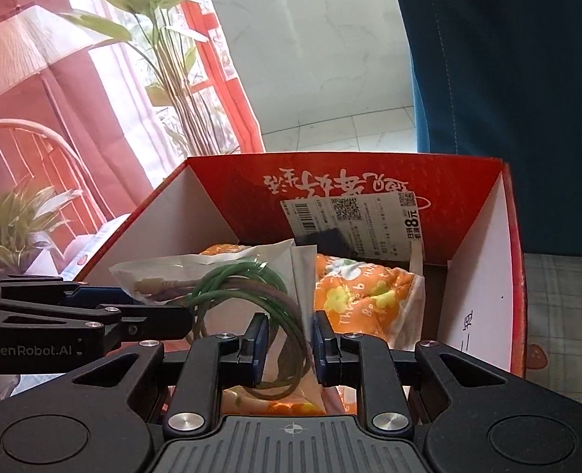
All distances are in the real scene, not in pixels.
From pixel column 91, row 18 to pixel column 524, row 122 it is 690 mm.
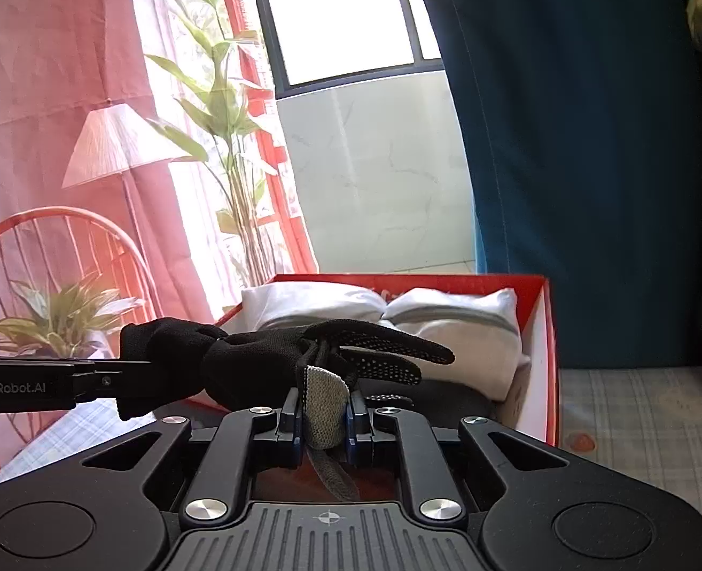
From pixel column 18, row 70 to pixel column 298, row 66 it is 1729 mm.
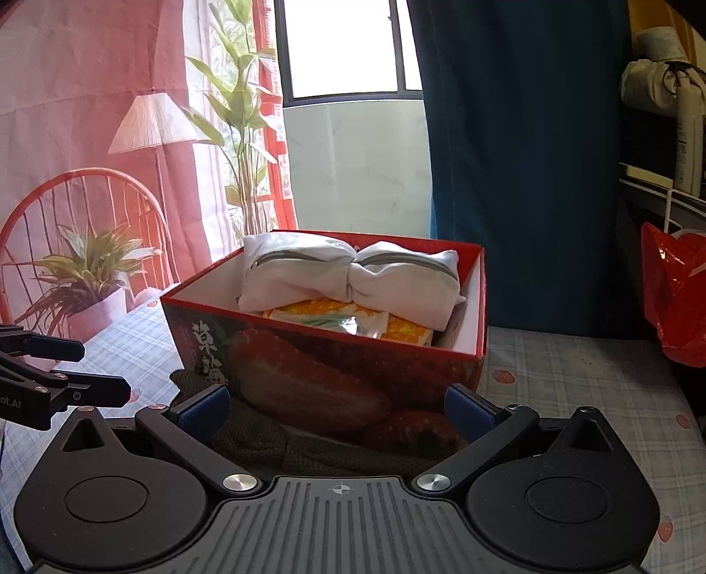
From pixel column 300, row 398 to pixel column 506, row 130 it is 392 mm.
